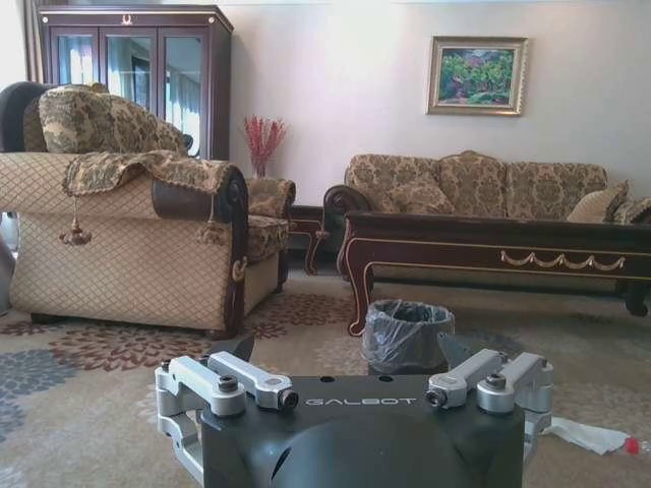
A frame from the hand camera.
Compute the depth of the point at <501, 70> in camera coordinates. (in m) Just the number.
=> 3.449
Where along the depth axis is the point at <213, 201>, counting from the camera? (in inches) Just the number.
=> 52.5
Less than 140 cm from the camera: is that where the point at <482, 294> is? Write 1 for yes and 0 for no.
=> 0
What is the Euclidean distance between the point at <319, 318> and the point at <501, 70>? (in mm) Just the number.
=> 2885
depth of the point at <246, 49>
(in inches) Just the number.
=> 145.0
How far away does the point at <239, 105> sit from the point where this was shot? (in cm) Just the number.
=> 374.6
